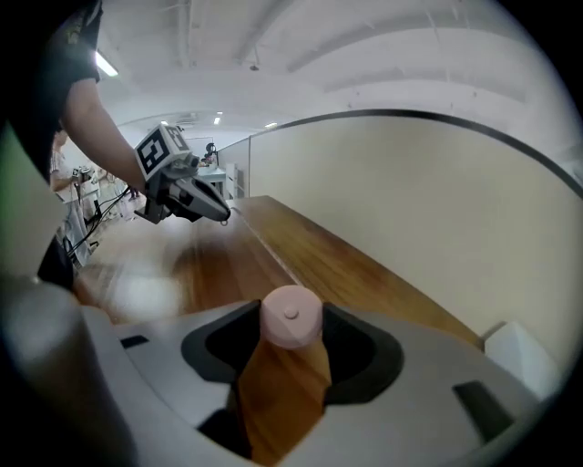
**Of the spot at pixel (269, 129) and the small round pink tape measure at (292, 316), which sits deeper in the scene?**
The spot at pixel (269, 129)

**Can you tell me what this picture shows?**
A gripper with black fingertips holds a small round pink object over a brown wooden table, while a person's arm reaches in with another device bearing a black-and-white marker cube.

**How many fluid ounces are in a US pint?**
16 fluid ounces

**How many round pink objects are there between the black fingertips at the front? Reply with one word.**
One

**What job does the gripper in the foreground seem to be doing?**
Holding a small round object

